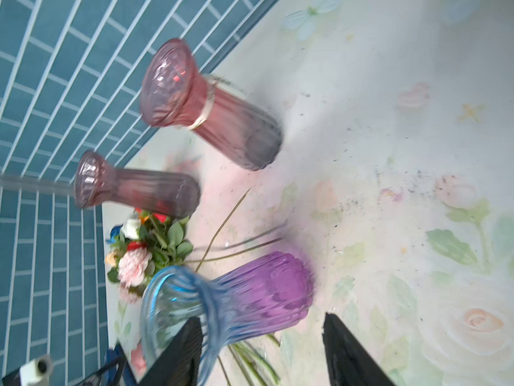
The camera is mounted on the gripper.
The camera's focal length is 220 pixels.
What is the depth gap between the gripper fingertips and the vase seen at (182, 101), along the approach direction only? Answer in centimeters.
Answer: 20.5cm.
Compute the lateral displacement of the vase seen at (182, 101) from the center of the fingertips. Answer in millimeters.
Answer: About 83mm left, I think.
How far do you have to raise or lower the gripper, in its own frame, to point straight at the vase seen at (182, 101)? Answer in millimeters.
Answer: You'd move 72mm up.
